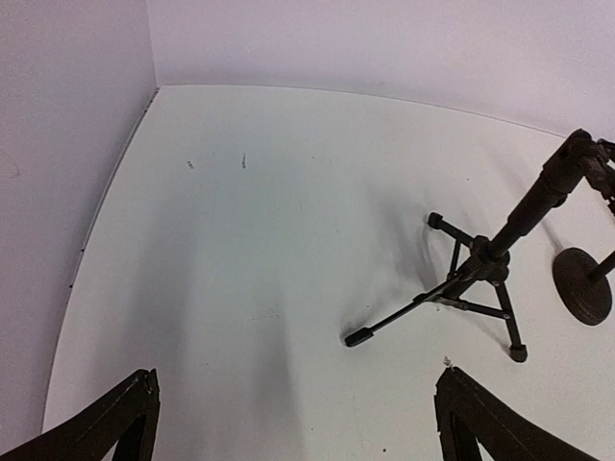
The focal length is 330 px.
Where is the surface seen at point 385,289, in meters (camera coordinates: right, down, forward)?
(0.081, 0.060, 0.292)

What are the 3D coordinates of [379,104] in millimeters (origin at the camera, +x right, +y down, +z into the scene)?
(131, -196, 497)

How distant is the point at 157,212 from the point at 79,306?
4.97 inches

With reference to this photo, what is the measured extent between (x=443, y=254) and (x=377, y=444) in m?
0.201

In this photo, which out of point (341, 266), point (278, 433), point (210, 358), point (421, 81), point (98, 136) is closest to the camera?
point (278, 433)

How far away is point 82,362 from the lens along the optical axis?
217 millimetres

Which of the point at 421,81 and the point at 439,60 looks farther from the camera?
the point at 421,81

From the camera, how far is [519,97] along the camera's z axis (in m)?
0.526

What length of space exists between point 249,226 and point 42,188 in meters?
0.203

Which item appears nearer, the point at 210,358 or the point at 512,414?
the point at 512,414

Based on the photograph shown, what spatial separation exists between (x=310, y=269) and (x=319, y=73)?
1.178 ft

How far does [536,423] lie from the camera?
21.2 centimetres

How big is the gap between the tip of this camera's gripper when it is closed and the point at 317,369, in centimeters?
16.3

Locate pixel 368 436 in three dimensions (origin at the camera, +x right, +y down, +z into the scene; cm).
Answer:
(5.4, 16.2, 21.1)

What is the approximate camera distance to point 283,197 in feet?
1.147

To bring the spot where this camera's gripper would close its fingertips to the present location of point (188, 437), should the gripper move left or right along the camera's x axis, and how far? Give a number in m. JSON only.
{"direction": "left", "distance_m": 0.081}

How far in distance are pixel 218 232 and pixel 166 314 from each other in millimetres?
96

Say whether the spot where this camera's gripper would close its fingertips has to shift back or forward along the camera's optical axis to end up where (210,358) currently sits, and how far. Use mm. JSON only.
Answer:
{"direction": "forward", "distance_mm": 146}

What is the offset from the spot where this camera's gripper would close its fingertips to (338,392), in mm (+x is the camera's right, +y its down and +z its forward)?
(32, 78, 139)

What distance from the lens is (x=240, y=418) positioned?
0.212 m

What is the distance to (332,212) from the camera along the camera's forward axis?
343 millimetres

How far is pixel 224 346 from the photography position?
0.810 ft

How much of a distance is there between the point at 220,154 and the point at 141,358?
0.820 feet

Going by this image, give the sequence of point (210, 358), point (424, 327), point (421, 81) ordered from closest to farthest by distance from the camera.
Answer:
point (210, 358), point (424, 327), point (421, 81)

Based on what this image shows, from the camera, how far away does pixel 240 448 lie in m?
0.198

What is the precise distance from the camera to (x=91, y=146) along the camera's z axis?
1.024 feet

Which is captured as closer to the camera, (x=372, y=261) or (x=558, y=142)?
(x=372, y=261)
